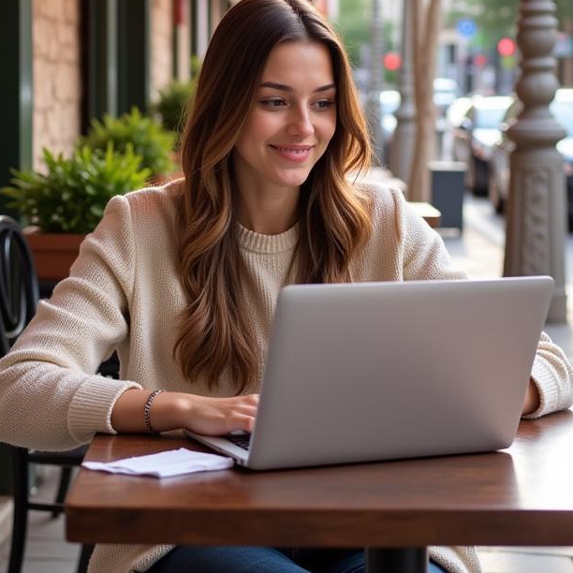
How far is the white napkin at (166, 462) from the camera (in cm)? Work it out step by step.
Opposite edges: (81, 464), (233, 462)
True span ≈ 21.0 cm
Span in the image = √((233 - 81)² + (464 - 462)²) = 152 px
Focal length ≈ 1280 px
Distance from the camera = focal length × true span / span in the image = 1280 × 21.0 / 152 = 176.8 cm
